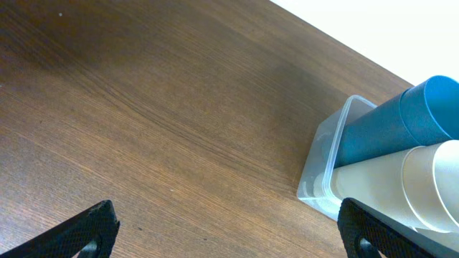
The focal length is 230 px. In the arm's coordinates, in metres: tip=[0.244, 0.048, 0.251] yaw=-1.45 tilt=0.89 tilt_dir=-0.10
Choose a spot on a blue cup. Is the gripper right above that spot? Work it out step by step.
Blue cup: pixel (413, 121)
Where the gripper would land: (179, 223)
Error right in the image: about 0.241 m
Error up in the image: about 0.110 m
Image right, in the arm's axes = (cos(yaw), sin(yaw)) = (cos(-1.45), sin(-1.45)) = (0.121, -0.993)
Image up, in the arm's axes = (-sin(yaw), cos(yaw)) = (0.993, 0.121)
Move = error right * image right + error up * image up = 0.241 * (0.121, -0.993) + 0.110 * (0.993, 0.121) = (0.138, -0.226) m
Goal = tip + move = (0.244, 0.048) + (0.138, -0.226) = (0.382, -0.178) m
Distance to move = sqrt(0.138^2 + (-0.226)^2) = 0.265 m
Lined up (within 0.02 m)? 0.265 >= 0.02, so no
